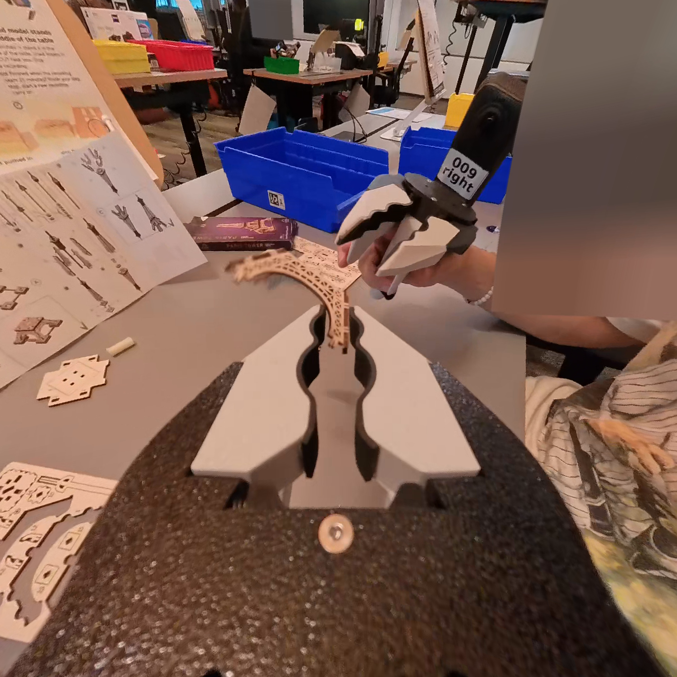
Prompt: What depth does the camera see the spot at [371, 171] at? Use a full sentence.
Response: The z-distance from the camera to the spot at [371, 171] is 62.1 centimeters.

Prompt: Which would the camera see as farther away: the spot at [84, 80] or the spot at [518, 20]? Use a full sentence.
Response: Comparing the spot at [84, 80] with the spot at [518, 20], the object at greater depth is the spot at [518, 20].

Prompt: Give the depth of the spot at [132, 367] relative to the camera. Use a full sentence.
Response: The z-distance from the camera to the spot at [132, 367] is 31.1 centimeters.

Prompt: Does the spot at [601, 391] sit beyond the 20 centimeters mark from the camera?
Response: yes

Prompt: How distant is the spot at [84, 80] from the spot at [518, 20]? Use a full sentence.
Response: The straight-line distance between the spot at [518, 20] and the spot at [84, 80] is 313.1 centimeters.

